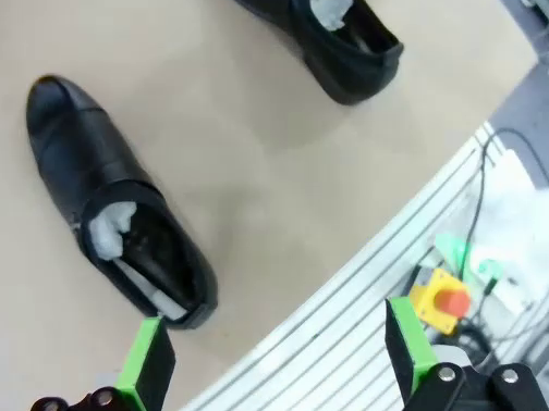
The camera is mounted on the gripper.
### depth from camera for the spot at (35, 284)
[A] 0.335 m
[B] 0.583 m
[A]

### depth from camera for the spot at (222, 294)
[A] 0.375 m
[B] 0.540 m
[A]

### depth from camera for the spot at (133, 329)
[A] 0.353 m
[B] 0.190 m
[A]

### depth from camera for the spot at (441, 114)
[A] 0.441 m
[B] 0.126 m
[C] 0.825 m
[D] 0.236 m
[A]

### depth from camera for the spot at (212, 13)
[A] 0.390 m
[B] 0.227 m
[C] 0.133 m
[A]

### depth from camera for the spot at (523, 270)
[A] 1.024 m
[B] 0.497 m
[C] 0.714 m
[B]

